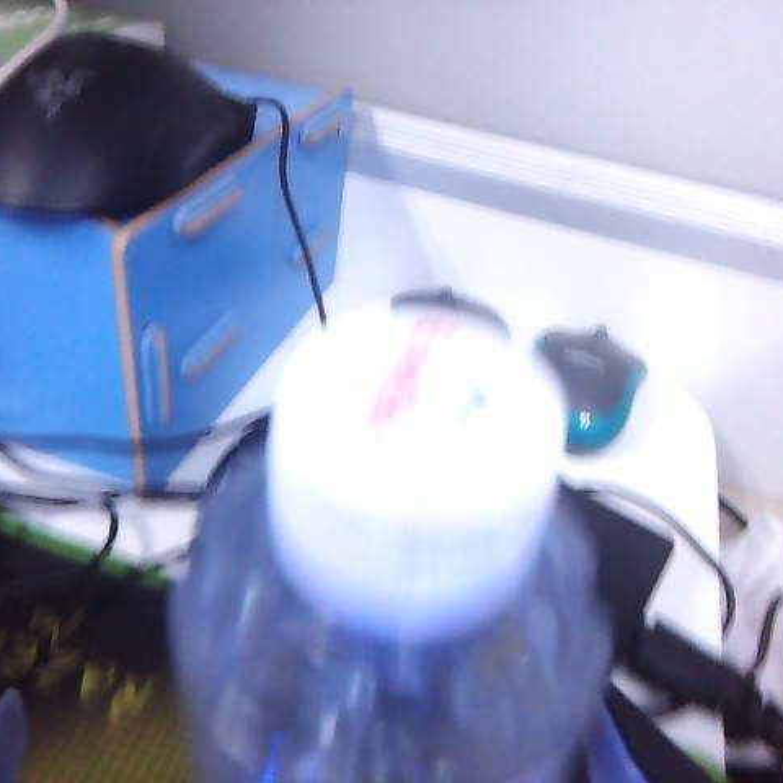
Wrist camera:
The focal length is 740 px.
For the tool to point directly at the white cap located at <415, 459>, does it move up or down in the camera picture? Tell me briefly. Up, in its own frame.
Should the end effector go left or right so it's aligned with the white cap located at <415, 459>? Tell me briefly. Right, as far as I can tell.
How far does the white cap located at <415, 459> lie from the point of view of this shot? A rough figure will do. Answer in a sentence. The camera is 74 mm from the white cap located at <415, 459>.
